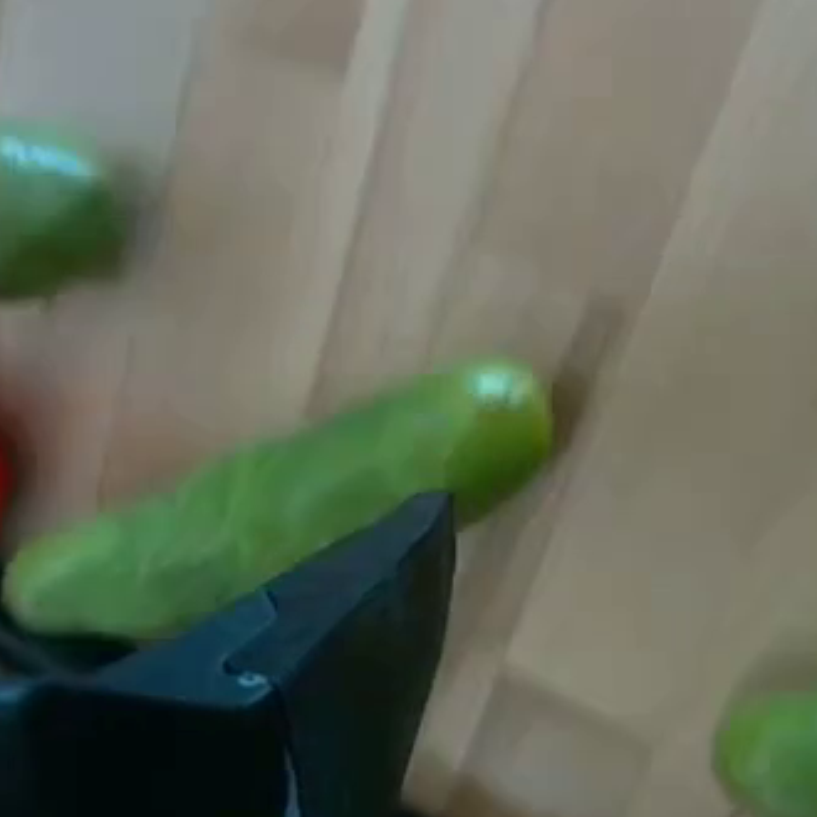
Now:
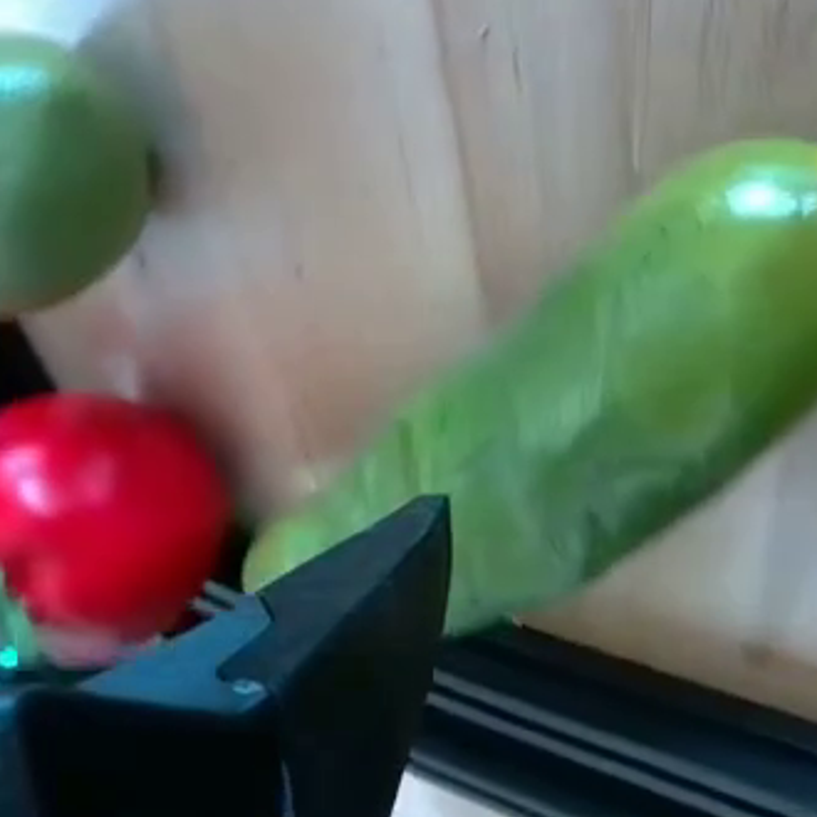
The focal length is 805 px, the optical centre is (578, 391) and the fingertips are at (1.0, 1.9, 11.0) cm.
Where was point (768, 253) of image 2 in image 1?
[485, 421]
